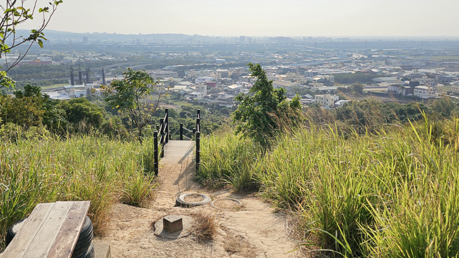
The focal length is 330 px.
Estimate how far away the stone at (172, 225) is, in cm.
387.7
